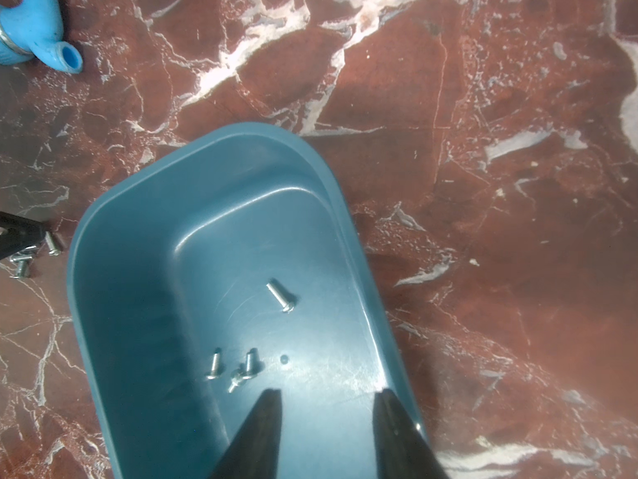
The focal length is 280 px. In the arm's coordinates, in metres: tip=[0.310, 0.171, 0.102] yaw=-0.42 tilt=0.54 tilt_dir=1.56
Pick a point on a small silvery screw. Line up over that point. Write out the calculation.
Small silvery screw: pixel (284, 300)
Where the gripper would land: (359, 332)
Gap right in the image ≈ -0.051 m
Gap up in the image ≈ 0.018 m
Image right, in the arm's axes = (cos(yaw), sin(yaw)) = (cos(-0.42), sin(-0.42)) = (0.913, -0.408)
Image up, in the arm's axes = (-sin(yaw), cos(yaw)) = (0.408, 0.913)
Move = gap right × image right + gap up × image up = -0.051 × (0.913, -0.408) + 0.018 × (0.408, 0.913) = (-0.039, 0.037) m
Goal = tip + move = (0.310, 0.171) + (-0.039, 0.037) = (0.271, 0.208) m
Distance to move = √((-0.039)² + 0.037²) = 0.054 m
Lined up before the move (within 0.02 m)? 0.054 ≥ 0.02, so no
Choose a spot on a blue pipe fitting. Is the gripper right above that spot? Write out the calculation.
Blue pipe fitting: pixel (12, 35)
Where the gripper would land: (359, 332)
Gap right in the image ≈ -0.273 m
Gap up in the image ≈ 0.207 m
Image right, in the arm's axes = (cos(yaw), sin(yaw)) = (cos(-0.42), sin(-0.42)) = (0.913, -0.408)
Image up, in the arm's axes = (-sin(yaw), cos(yaw)) = (0.408, 0.913)
Move = gap right × image right + gap up × image up = -0.273 × (0.913, -0.408) + 0.207 × (0.408, 0.913) = (-0.165, 0.300) m
Goal = tip + move = (0.310, 0.171) + (-0.165, 0.300) = (0.145, 0.471) m
Distance to move = √((-0.165)² + 0.300²) = 0.342 m
Lined up (within 0.02 m)? 0.342 ≥ 0.02, so no
